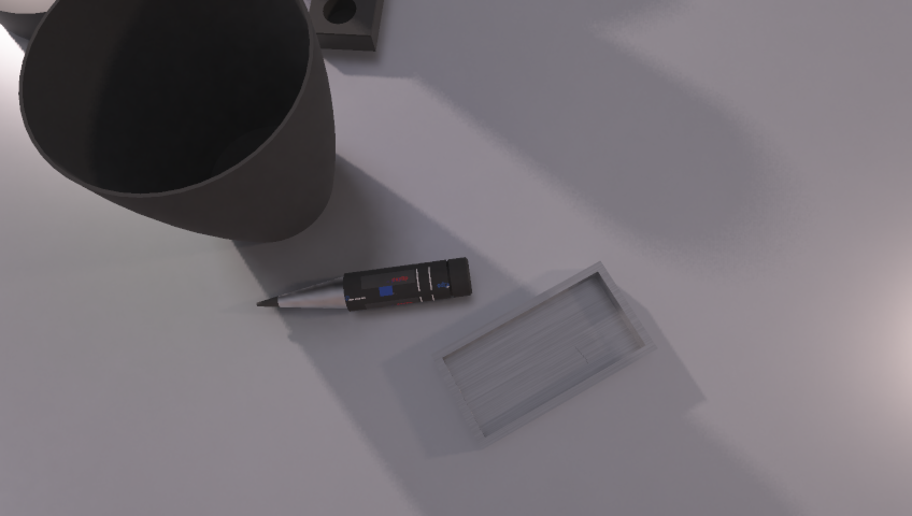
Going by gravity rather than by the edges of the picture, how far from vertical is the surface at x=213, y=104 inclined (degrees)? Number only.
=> 15
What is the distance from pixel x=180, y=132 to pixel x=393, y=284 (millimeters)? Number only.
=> 116
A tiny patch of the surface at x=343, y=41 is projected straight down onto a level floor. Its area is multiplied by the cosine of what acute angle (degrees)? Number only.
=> 90
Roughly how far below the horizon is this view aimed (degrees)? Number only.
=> 73
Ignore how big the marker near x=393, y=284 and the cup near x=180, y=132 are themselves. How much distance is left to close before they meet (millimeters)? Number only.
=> 24
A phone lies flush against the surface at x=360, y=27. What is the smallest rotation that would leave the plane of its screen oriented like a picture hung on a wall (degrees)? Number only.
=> 90
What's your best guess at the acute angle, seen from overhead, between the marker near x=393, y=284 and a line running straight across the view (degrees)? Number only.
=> 7
